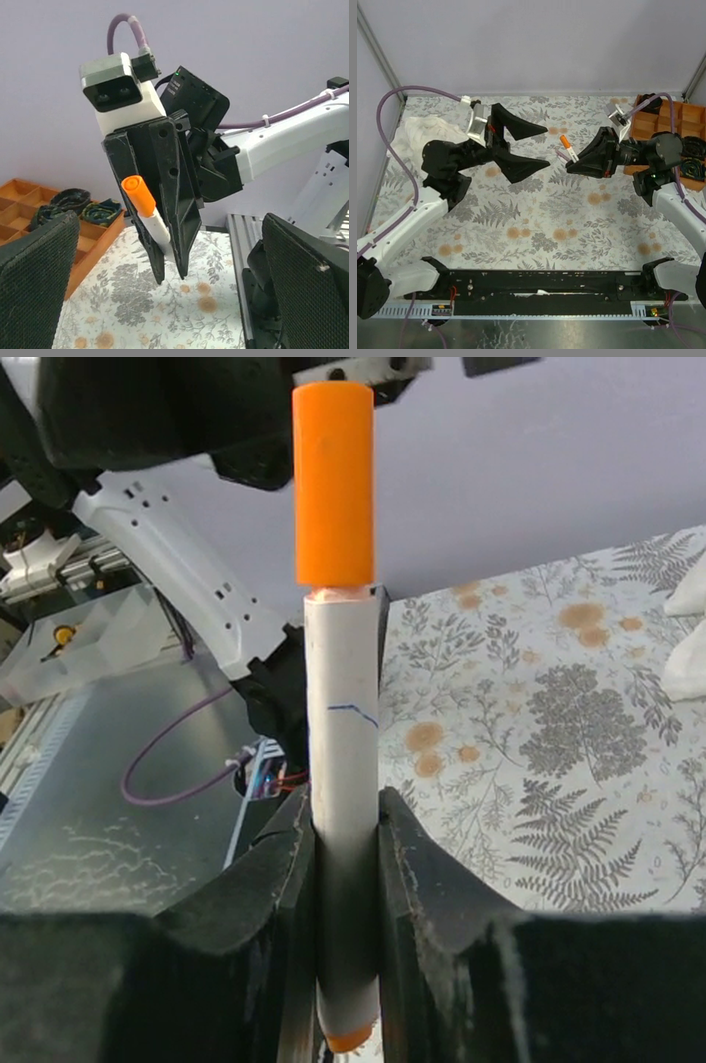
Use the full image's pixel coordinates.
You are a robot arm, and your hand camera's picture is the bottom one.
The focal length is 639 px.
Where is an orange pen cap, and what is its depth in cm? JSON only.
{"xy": [334, 482], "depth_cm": 9.7}
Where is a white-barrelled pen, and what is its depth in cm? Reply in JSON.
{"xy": [344, 725], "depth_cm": 10.6}
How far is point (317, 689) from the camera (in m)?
0.105
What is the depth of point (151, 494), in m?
0.515
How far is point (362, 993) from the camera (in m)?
0.119
